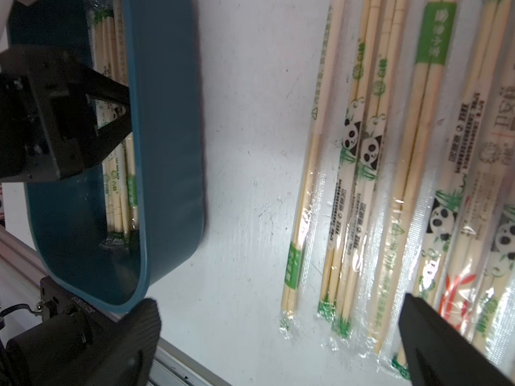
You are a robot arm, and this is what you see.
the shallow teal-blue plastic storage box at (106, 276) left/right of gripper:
left
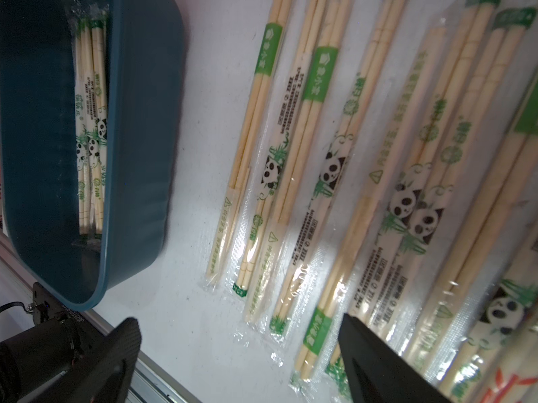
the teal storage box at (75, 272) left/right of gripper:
left
